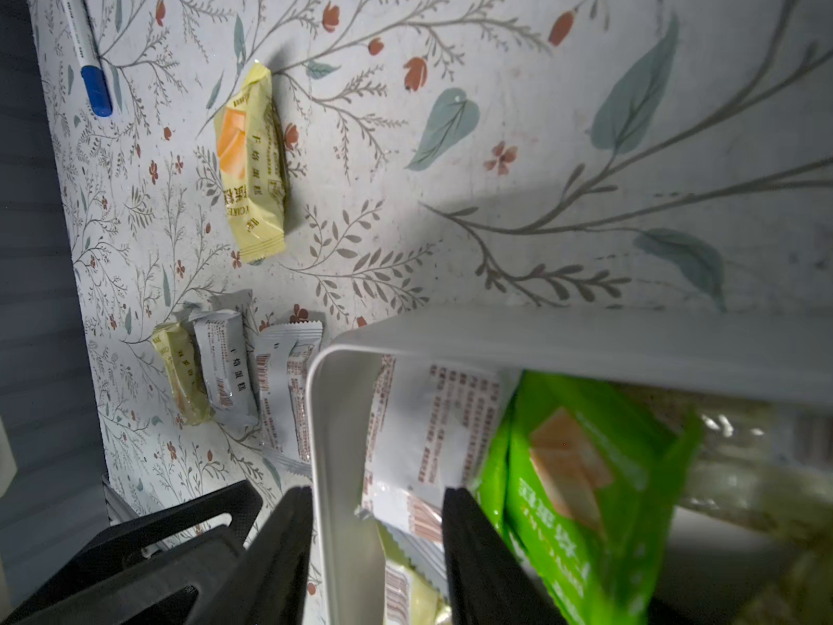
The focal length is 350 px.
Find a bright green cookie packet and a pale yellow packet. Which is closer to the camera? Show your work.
Bright green cookie packet: at (598, 463), depth ≈ 8.0 cm
Pale yellow packet: at (248, 128), depth ≈ 17.5 cm
Comparison: 8.0 < 17.5
Answer: bright green cookie packet
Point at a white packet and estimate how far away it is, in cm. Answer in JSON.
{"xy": [286, 346], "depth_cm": 19.4}
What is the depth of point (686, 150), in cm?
9.7
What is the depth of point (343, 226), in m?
0.177
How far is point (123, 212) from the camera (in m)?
0.345
